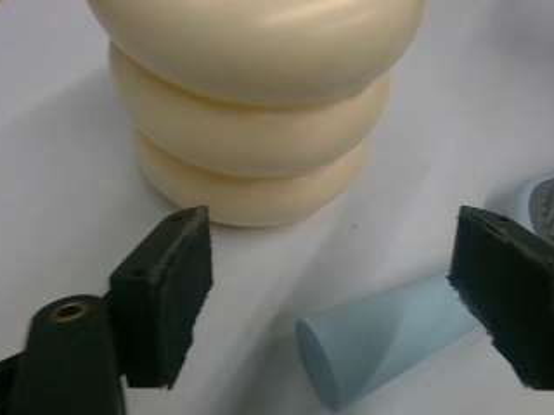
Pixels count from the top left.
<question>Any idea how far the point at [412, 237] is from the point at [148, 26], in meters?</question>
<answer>0.132 m</answer>
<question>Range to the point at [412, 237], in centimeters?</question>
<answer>16.6 cm</answer>
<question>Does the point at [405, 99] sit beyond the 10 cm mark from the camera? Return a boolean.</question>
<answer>True</answer>
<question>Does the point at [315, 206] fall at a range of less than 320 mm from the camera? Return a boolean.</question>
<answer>True</answer>
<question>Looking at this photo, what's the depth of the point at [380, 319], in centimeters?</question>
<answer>11.7 cm</answer>
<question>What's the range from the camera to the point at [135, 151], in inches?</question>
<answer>6.1 in</answer>
